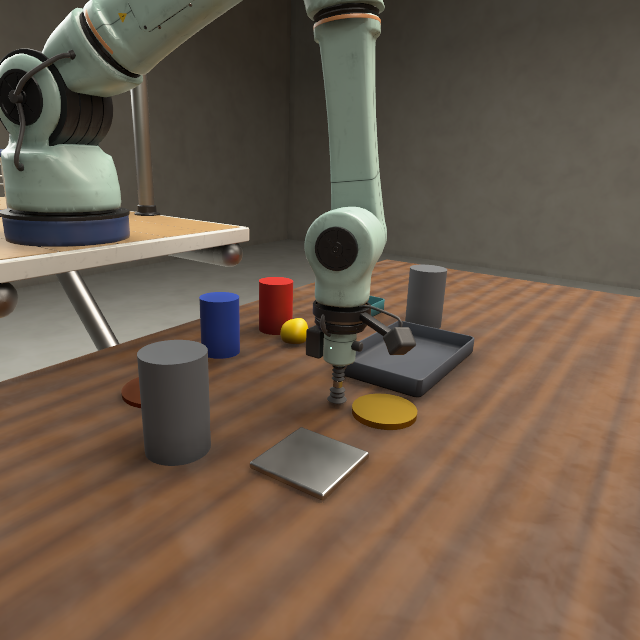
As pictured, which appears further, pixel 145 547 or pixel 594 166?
pixel 594 166

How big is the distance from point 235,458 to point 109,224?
0.41m

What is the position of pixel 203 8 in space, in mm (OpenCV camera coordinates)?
(-138, -369, 608)

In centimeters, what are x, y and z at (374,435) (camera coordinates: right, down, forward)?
(6.2, 13.2, 58.5)

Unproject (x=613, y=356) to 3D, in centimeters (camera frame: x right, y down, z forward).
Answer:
(48.9, 6.1, 85.4)

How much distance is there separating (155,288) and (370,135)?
393.7 centimetres

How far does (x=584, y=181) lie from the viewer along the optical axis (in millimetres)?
4878

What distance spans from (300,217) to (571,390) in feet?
20.56

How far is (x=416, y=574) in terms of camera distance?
0.39m

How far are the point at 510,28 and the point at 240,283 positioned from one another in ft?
11.68

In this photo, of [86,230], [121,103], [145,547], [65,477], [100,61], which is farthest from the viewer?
[121,103]

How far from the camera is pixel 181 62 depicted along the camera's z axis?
5.00m

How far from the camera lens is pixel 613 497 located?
1.610 feet

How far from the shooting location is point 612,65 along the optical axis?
454.6 cm

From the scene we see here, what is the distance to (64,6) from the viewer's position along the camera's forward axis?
3991mm

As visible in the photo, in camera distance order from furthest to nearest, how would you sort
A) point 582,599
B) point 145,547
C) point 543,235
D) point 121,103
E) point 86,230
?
point 543,235 > point 121,103 > point 86,230 > point 145,547 > point 582,599

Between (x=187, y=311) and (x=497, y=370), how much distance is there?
3.16 meters

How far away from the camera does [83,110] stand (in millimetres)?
691

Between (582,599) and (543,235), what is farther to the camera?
(543,235)

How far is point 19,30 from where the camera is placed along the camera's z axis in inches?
148.14

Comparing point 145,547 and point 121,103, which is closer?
point 145,547

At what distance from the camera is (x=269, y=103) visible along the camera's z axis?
20.202 feet

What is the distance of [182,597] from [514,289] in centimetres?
112.0
